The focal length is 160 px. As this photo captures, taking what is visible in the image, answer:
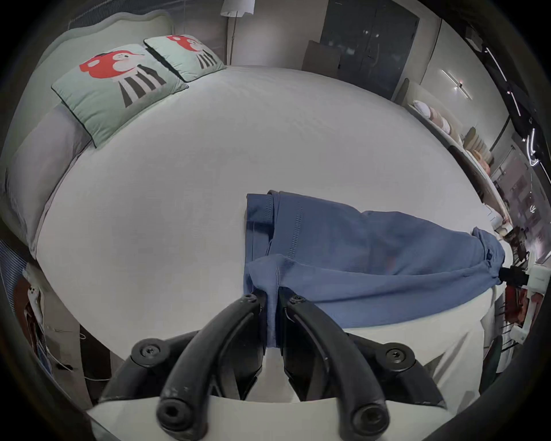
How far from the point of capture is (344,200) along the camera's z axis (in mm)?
191

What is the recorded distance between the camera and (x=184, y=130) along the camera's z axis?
9.67 inches

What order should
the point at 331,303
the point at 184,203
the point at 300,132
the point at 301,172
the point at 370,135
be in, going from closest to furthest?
the point at 331,303 < the point at 184,203 < the point at 301,172 < the point at 300,132 < the point at 370,135

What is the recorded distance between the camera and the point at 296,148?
0.775ft

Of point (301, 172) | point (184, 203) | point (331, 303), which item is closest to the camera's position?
point (331, 303)

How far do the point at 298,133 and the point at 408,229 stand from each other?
9.15 inches

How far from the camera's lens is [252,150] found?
22.1 cm

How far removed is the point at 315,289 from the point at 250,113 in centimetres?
34.1

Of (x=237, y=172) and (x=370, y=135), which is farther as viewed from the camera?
(x=370, y=135)

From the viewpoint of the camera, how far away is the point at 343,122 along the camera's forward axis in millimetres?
330

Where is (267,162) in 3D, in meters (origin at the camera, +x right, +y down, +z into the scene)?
(-0.011, -0.078, 0.211)

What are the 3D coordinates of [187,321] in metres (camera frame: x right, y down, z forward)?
(-0.077, 0.088, 0.110)

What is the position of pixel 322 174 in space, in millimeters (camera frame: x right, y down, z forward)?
(63, -62, 210)

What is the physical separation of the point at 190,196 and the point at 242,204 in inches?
2.46

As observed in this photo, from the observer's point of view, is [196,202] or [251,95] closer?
[196,202]

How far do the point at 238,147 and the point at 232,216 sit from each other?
0.12m

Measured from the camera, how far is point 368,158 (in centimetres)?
25.5

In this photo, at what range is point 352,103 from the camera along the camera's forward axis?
0.47 metres

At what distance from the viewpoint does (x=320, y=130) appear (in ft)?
0.93

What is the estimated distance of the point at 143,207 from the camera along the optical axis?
0.15 meters

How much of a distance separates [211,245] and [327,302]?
0.12 metres

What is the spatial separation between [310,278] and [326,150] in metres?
0.20

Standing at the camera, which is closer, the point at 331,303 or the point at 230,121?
the point at 331,303
